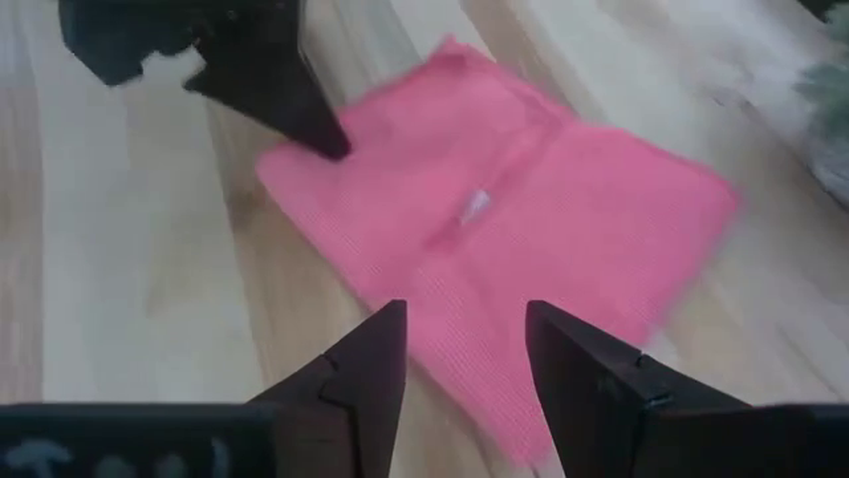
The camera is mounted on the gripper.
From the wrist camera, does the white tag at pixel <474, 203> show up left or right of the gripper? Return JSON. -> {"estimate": "right"}
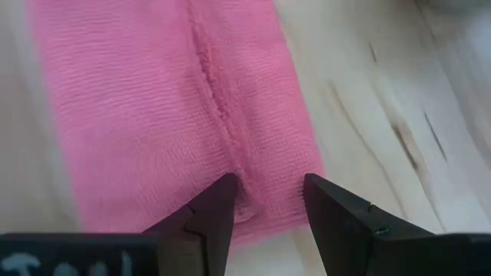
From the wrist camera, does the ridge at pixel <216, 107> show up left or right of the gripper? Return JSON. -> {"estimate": "left"}
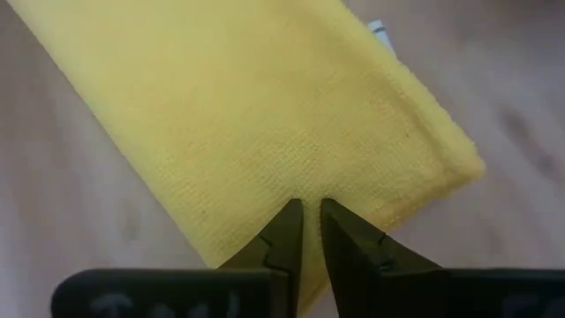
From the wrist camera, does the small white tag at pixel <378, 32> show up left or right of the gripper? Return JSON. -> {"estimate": "right"}
